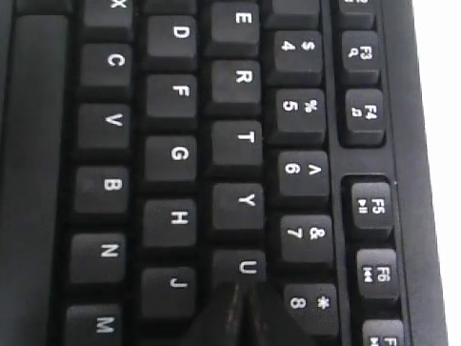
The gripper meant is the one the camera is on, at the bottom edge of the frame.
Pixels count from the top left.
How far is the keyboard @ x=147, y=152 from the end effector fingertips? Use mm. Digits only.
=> 59
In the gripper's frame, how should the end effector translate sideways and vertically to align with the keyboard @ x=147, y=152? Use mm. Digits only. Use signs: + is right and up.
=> -27, 42
